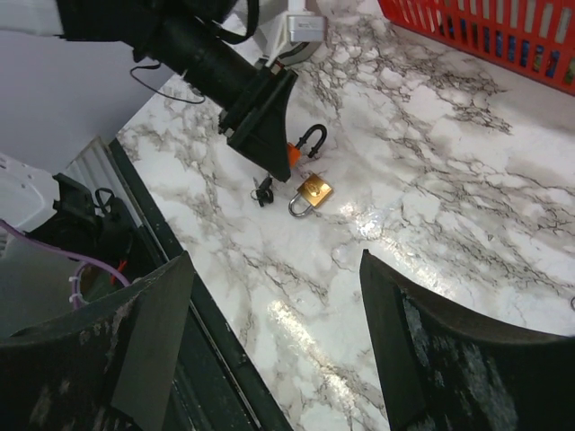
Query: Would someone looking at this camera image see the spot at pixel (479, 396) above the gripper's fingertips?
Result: No.
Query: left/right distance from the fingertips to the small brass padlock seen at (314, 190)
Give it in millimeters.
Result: Right 38 millimeters.
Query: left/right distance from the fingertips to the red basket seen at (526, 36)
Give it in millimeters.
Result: Right 233 millimeters.
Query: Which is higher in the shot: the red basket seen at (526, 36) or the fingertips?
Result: The red basket seen at (526, 36).
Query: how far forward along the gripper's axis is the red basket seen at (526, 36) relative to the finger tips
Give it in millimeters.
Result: 263 millimeters.
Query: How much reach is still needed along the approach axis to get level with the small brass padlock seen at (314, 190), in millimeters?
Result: 223 millimeters.
